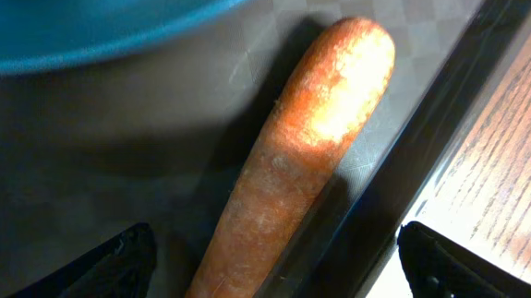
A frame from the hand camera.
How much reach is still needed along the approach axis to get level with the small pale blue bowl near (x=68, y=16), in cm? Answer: 3.4 cm.
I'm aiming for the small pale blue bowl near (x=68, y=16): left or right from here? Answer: Left.
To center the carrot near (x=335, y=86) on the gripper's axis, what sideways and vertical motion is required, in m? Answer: Right 0.018 m / up 0.046 m.
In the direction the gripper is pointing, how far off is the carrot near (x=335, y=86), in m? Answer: 0.012 m.
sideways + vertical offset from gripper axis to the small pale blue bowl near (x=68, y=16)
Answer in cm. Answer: Left 6.7 cm / up 6.4 cm.
